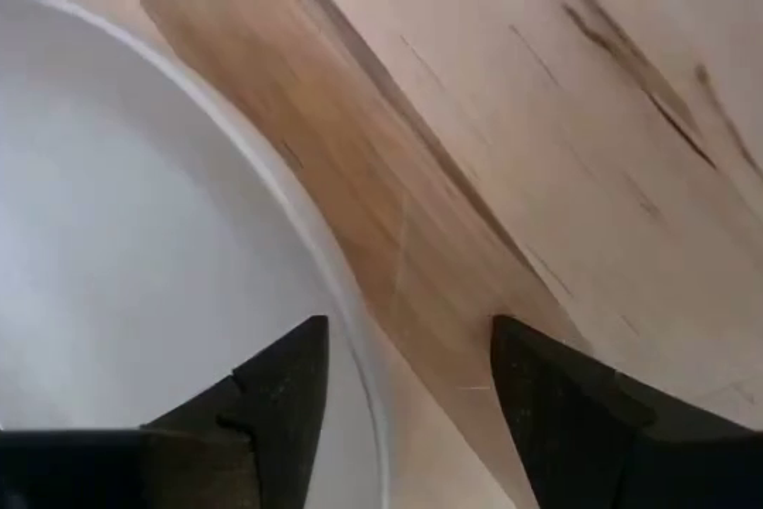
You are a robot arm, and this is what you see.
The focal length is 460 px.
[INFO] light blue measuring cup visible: N
[INFO] cream plate pixel: [84, 255]
